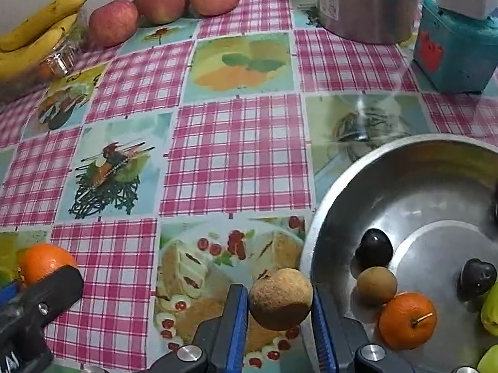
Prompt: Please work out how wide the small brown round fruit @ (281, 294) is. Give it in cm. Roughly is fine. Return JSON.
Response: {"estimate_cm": 2}

